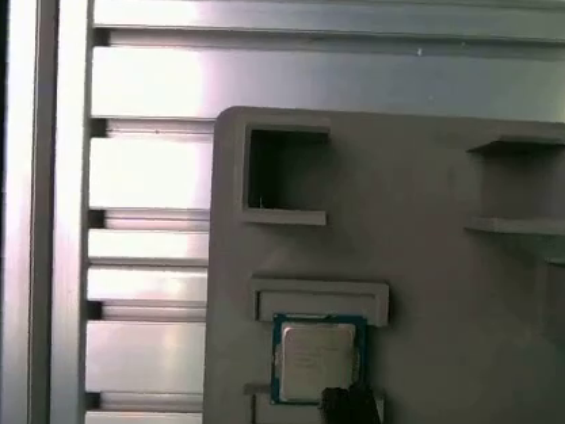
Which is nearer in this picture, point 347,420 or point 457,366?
point 347,420

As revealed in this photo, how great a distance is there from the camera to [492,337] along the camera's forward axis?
226 millimetres

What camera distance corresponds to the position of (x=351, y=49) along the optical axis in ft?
0.771

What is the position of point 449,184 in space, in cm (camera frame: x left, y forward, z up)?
(-7.2, 22.6, 1.2)

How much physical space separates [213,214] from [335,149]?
0.059m

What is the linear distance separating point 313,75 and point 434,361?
13.4 cm

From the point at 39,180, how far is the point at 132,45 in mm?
72

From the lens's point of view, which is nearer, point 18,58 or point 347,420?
point 347,420

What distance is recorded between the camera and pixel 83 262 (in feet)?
0.785

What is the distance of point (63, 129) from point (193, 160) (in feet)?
0.191

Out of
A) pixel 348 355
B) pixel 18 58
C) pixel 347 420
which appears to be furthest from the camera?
pixel 18 58

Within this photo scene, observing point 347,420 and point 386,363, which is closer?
point 347,420

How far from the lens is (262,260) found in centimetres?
22.9

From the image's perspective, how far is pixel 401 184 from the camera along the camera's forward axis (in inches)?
8.92

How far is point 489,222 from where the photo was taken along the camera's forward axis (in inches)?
7.59

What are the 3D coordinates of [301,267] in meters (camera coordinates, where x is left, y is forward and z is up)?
(-0.008, 0.229, -0.023)

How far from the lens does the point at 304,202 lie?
22.8cm

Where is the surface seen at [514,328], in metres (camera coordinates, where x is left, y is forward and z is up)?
(-0.100, 0.226, -0.050)

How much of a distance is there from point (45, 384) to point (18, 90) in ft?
0.423

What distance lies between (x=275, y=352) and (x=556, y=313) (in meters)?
0.115

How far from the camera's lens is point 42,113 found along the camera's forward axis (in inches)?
9.38

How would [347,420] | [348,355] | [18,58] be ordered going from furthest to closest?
[18,58] → [348,355] → [347,420]

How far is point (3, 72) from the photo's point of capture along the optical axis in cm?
109.4
